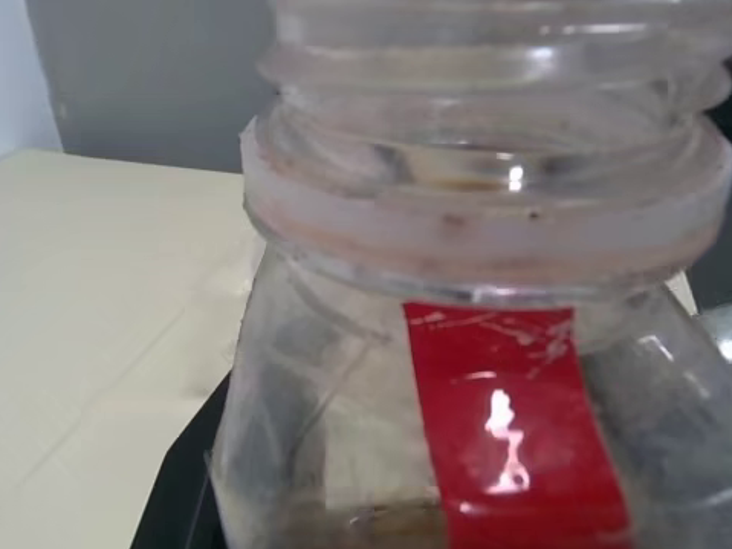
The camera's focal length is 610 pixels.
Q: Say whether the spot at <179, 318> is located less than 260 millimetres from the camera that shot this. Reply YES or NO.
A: NO
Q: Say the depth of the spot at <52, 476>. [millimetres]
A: 319
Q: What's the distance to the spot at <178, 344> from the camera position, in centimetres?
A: 41.9
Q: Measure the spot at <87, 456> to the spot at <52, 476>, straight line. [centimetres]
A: 1.9
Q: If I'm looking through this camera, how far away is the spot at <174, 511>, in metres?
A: 0.065
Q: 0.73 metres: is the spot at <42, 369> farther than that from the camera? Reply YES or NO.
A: NO
